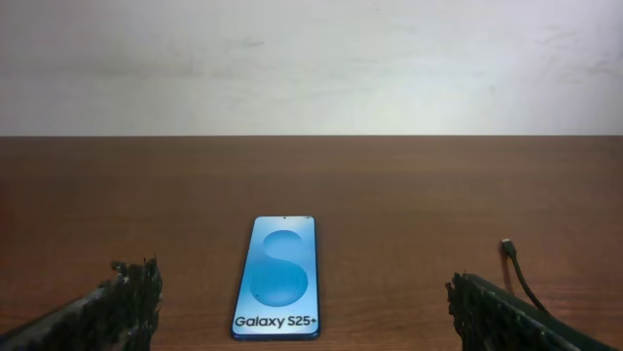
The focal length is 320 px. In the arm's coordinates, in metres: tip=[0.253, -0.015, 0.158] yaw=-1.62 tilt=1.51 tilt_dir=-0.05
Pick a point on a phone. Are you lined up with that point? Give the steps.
Phone: pixel (277, 306)
Going straight down, the gripper lands: below the image
Gap right in the image ≈ -0.028 m
Gap up in the image ≈ 0.119 m
Image right, in the arm's axes = (cos(yaw), sin(yaw)) = (cos(-1.62), sin(-1.62)) = (-0.049, -0.999)
Image up, in the arm's axes = (-sin(yaw), cos(yaw)) = (0.999, -0.049)
Move = gap right × image right + gap up × image up = -0.028 × (-0.049, -0.999) + 0.119 × (0.999, -0.049) = (0.120, 0.022) m
Target = tip + move = (0.253, -0.015) + (0.120, 0.022) = (0.373, 0.007) m
Length of the move = √(0.120² + 0.022²) = 0.122 m
Lined up (within 0.02 m)? 0.122 ≥ 0.02, so no
